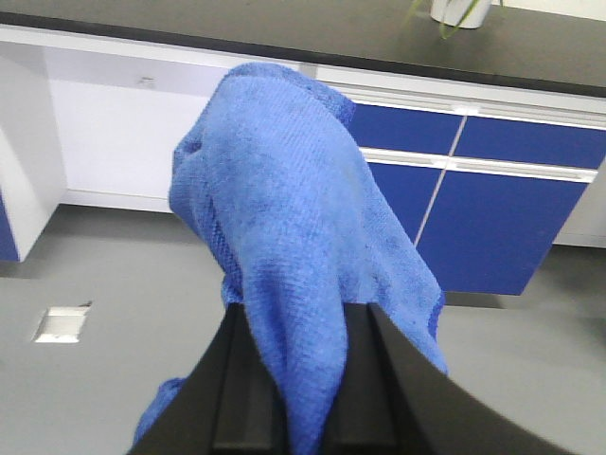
The z-distance from the camera to the spot at pixel [566, 309] is 1.62 m.
The range from the camera to the spot at pixel [586, 319] is 1.59 m.
From where the picture was taken, the spot at pixel [194, 204] is about 0.13 m away.
The spot at pixel [446, 155] and the spot at pixel [194, 204] sit about 1.13 m from each other.
The spot at pixel [215, 117] lies at roughly 0.13 m from the camera.
The spot at pixel [446, 155] sits 1.18 m from the camera.
A string stretched from the spot at pixel [215, 117] to the spot at pixel [582, 311] would measure 1.83 m.
